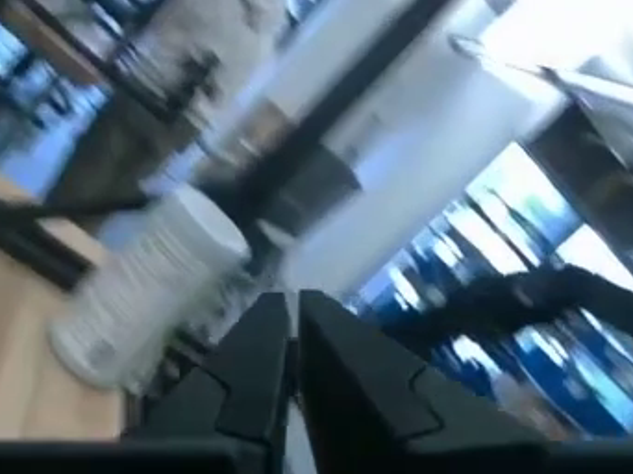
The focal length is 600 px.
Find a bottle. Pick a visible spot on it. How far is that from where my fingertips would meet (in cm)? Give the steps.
Where the fingertips would meet: pixel (298, 306), depth ~ 11.0 cm
Bottle: pixel (154, 286), depth ~ 59.7 cm
Ahead = object depth - fingertip depth = 59.7 - 11.0 = 48.7 cm
Right of the fingertips ~ -9.8 cm
Down from the fingertips ~ 6.4 cm
Total distance = sqrt(ahead**2 + right**2 + down**2) = sqrt(48.7**2 + (-9.8)**2 + 6.4**2) = 50.1 cm
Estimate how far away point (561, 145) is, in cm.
493.7
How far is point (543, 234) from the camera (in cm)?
499.2
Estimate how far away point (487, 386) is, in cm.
513.1
